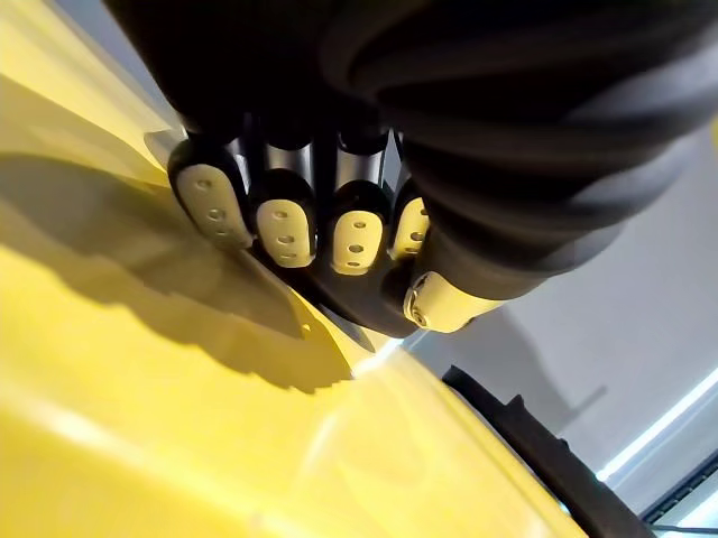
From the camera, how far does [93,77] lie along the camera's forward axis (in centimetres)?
23.1

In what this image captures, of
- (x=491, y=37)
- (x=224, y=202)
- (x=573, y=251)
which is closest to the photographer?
(x=491, y=37)

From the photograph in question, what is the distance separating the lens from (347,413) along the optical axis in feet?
0.418

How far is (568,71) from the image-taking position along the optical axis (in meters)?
0.044

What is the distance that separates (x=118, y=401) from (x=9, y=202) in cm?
6.1

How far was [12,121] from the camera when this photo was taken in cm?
11.3

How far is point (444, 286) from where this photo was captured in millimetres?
97

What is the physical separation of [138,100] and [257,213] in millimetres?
255

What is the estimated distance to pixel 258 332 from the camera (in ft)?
0.391

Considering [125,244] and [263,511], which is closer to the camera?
[263,511]

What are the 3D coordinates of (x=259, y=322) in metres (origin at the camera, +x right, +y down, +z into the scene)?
(-0.041, 0.016, 0.126)

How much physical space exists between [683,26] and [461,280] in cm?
6.1

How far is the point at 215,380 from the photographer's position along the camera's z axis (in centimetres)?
8.4

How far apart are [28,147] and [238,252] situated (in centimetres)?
7.6

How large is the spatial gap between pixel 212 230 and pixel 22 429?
73mm

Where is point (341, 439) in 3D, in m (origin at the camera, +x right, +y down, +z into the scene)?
(-0.009, 0.052, 0.111)

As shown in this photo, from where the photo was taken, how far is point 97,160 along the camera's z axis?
0.454ft

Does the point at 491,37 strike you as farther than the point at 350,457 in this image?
No

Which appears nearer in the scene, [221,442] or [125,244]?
[221,442]

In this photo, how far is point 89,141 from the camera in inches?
5.84

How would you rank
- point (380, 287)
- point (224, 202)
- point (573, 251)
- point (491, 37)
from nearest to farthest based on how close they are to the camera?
point (491, 37) → point (573, 251) → point (224, 202) → point (380, 287)

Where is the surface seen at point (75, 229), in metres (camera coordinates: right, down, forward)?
(-0.080, -0.014, 0.092)

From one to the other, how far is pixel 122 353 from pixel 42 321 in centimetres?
1.4
